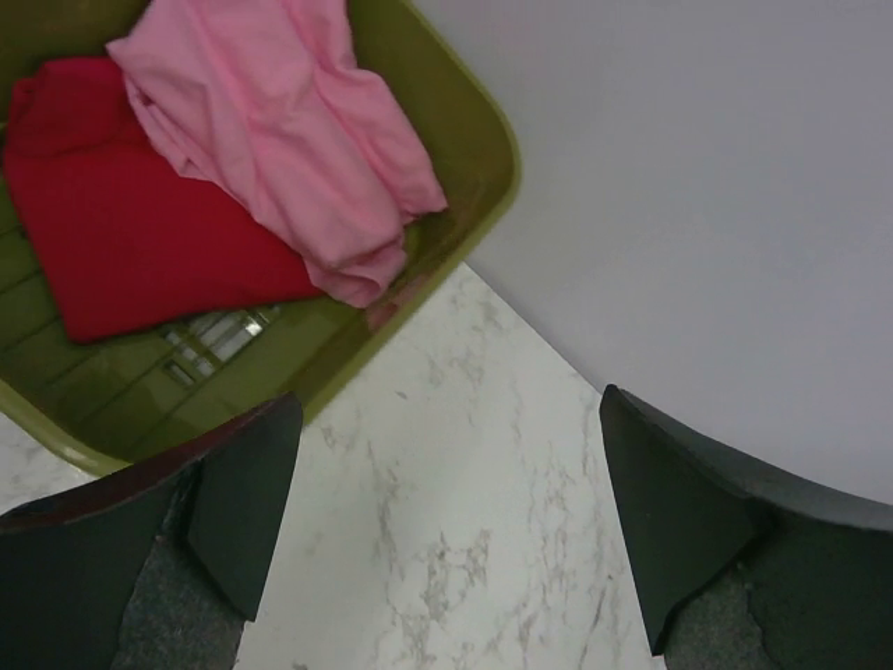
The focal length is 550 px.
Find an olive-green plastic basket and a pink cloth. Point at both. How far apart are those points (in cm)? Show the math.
Olive-green plastic basket: pixel (109, 404), depth ≈ 36.2 cm
Pink cloth: pixel (249, 91), depth ≈ 40.9 cm
Offset across the image ≈ 24.2 cm
Depth offset = 40.9 - 36.2 = 4.7 cm
Total distance = sqrt(offset across the image^2 + depth offset^2) = sqrt(24.2^2 + 4.7^2) = 24.7 cm
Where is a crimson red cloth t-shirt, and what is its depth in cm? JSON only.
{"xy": [144, 244], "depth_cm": 38.6}
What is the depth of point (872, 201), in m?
0.37
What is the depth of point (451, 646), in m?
0.46
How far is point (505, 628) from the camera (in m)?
0.49
